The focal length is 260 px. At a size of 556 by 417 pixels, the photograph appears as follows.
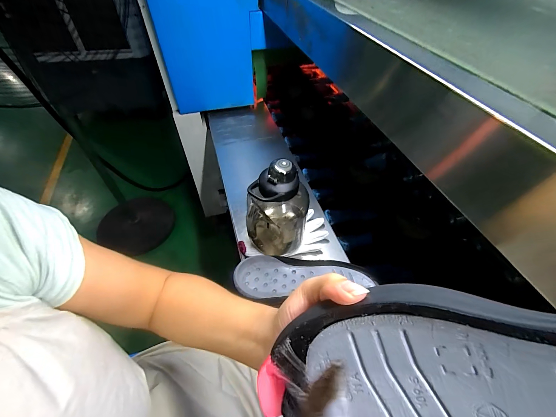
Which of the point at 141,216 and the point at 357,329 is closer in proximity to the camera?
the point at 357,329

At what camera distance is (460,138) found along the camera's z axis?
299 millimetres

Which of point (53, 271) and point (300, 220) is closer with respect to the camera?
point (53, 271)

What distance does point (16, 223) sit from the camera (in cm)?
16.8

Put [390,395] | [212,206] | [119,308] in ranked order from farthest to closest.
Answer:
[212,206] → [119,308] → [390,395]

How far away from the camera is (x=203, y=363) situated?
16.45 inches

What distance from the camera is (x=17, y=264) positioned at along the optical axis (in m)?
0.165

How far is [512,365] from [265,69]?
43.03 inches

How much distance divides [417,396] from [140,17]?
1839 mm

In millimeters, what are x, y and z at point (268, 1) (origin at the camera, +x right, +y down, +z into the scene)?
(-26, -574, 714)

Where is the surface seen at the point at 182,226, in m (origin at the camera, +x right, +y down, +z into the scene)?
(-0.533, 0.100, 1.440)

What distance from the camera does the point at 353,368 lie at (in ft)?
0.549

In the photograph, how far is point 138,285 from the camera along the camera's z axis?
0.843ft

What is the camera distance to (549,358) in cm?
11.6

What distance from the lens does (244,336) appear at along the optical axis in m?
0.227

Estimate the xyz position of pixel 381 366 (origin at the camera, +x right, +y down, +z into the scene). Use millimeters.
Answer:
(64, 99, 161)

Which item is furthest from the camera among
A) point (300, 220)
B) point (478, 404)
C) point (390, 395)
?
point (300, 220)

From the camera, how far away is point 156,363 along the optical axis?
36.9 centimetres

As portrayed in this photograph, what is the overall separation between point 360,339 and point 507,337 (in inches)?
2.94

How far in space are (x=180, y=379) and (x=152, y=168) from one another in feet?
5.035

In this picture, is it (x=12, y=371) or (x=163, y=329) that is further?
(x=163, y=329)

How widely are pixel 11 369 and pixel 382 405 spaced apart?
0.210 metres

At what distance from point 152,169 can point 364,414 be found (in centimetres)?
176.2
